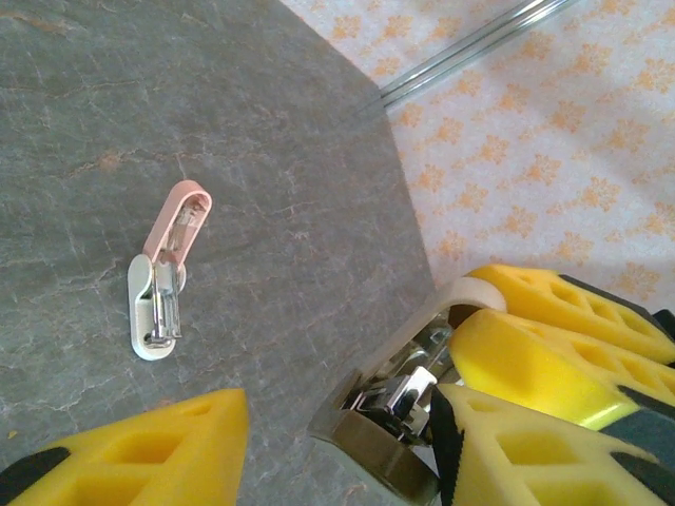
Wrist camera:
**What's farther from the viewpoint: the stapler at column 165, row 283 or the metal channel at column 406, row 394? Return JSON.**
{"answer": "stapler"}

